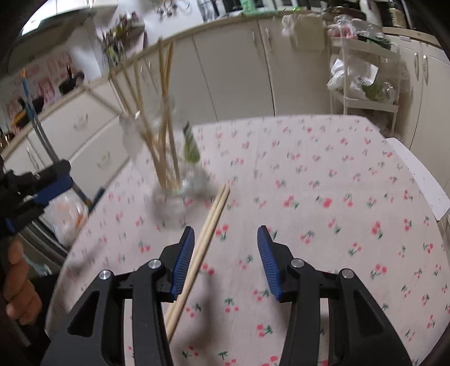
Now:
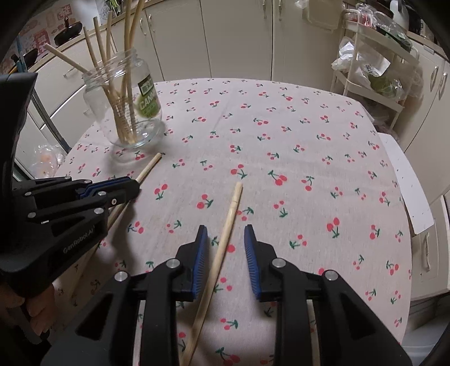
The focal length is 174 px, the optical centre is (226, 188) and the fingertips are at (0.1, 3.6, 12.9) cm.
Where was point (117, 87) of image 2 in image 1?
[156, 133]
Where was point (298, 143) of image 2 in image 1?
[329, 168]
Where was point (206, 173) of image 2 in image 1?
[261, 210]
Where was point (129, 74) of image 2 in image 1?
[170, 120]
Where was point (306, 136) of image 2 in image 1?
[333, 160]
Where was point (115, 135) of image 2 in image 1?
[156, 182]
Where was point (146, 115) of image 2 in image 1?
[192, 160]
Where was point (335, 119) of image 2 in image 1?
[352, 139]
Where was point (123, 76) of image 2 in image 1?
[162, 122]
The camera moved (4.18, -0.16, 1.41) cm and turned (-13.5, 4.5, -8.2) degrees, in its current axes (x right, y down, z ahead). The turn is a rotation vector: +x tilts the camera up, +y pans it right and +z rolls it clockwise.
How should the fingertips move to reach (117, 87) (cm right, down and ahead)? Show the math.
Match in image 1: (156, 133)
Lens distortion: too large to triangulate
Estimated depth: about 12.4 cm
Right of the camera: about -10.8 cm
Down from the camera: about -10.0 cm
From the fingertips = (right, down, depth) - fingertips = (-10.8, -10.0, 12.4) - (0.1, 3.6, 12.9) = (-10.9, -13.6, -0.5) cm
Between the fingers? no
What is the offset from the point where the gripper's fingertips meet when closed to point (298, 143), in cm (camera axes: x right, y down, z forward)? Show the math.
Match in image 1: (329, 168)
Lens distortion: too large to triangulate
Estimated depth: about 17.5 cm
Right of the camera: about 7.9 cm
Down from the camera: about -5.0 cm
From the fingertips = (right, down, depth) - fingertips = (7.9, -5.0, 17.5) - (0.1, 3.6, 12.9) = (7.8, -8.6, 4.6) cm
Between the fingers? no
